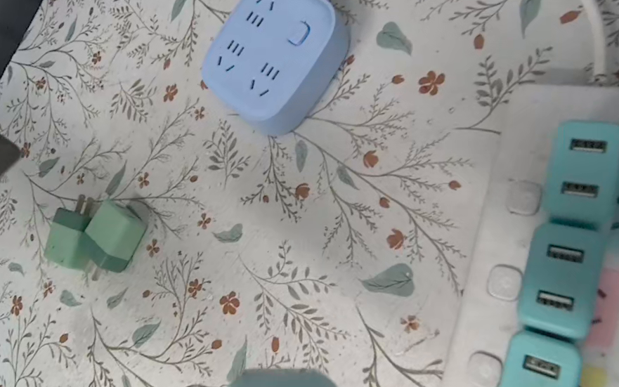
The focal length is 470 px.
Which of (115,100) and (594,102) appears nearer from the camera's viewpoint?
(594,102)

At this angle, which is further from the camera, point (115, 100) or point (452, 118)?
point (115, 100)

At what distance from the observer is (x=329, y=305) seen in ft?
1.01

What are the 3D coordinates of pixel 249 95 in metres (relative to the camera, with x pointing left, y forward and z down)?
(0.046, 0.350, -0.067)

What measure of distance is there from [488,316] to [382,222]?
9.2cm

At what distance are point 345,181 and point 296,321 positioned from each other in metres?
0.10

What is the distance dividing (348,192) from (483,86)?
0.10 meters

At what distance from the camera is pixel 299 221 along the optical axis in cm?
33.6

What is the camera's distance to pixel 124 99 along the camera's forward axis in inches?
18.18

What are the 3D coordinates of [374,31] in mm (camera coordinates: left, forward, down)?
(-46, 354, -109)

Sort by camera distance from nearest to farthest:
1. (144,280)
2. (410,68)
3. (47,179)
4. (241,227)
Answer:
(410,68) < (241,227) < (144,280) < (47,179)

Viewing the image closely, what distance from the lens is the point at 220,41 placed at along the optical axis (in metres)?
0.38

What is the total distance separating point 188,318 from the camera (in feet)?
1.17

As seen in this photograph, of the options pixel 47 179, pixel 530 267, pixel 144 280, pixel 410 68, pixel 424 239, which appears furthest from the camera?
pixel 47 179

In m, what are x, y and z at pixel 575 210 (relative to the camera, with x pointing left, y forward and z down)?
(-0.105, 0.194, 0.007)

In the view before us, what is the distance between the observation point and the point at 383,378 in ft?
0.92

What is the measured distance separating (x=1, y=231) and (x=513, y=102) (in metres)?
0.51

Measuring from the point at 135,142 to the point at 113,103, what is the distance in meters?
0.06

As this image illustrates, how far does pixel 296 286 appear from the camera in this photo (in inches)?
12.74

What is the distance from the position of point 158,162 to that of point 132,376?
17.1cm

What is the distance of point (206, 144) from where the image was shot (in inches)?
15.63

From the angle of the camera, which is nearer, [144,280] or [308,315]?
[308,315]

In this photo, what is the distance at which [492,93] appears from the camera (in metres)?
0.30
